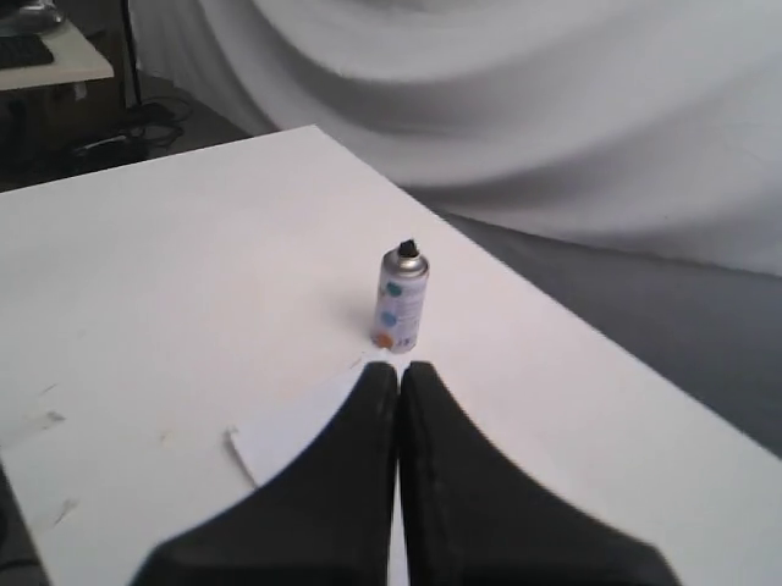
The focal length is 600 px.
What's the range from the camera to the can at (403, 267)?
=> 69.9 cm
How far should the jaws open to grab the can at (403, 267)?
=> 5.5 cm
